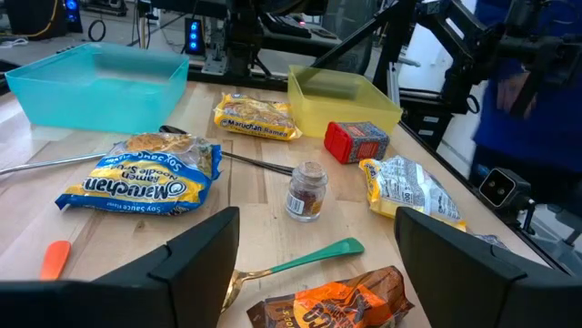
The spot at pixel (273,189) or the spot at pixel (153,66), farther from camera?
The spot at pixel (153,66).
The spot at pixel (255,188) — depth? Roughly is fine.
14 inches.
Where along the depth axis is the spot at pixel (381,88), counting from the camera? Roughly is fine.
29 inches.
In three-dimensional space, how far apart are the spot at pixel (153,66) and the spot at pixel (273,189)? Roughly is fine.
17 inches.
